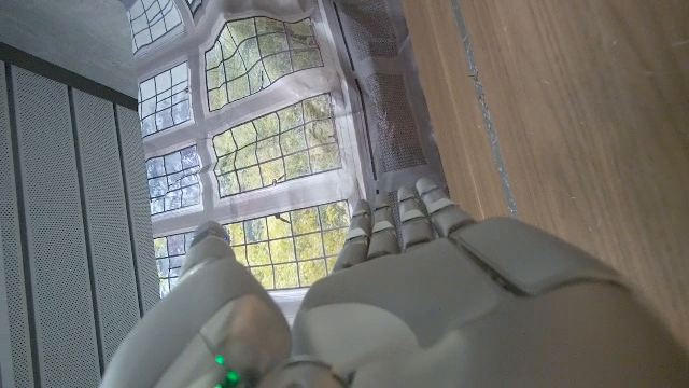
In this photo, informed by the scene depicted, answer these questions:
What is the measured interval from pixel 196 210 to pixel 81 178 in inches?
39.54

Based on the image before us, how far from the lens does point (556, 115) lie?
0.580 ft

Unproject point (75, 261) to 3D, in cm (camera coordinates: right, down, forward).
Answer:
(-119.1, 25.5, 108.3)

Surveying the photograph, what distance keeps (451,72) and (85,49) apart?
158.7 centimetres

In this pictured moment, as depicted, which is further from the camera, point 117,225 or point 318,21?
point 117,225

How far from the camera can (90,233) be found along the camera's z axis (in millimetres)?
1159

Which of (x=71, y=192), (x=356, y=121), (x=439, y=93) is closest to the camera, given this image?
(x=439, y=93)

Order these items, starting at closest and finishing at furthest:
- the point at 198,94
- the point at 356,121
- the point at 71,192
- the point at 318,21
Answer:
the point at 356,121 < the point at 318,21 < the point at 198,94 < the point at 71,192

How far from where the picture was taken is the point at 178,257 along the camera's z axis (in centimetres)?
66.7

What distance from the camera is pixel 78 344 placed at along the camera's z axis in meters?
1.03

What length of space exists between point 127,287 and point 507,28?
172.7 cm

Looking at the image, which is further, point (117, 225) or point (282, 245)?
point (117, 225)

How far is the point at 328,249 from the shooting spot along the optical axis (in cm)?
53.4

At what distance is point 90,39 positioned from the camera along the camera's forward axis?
106.2cm

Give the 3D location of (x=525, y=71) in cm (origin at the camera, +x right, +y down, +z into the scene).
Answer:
(15.5, -9.8, 19.8)

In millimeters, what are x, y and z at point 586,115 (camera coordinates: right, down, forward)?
(158, -49, 152)

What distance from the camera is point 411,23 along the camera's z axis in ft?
1.69

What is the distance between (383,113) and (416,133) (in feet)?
0.28

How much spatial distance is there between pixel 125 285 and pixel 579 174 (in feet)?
5.68

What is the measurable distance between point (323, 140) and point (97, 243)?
1.35 m

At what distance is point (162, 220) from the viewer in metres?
0.69

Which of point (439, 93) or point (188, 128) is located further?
point (188, 128)

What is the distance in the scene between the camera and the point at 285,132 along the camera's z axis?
1.851 ft
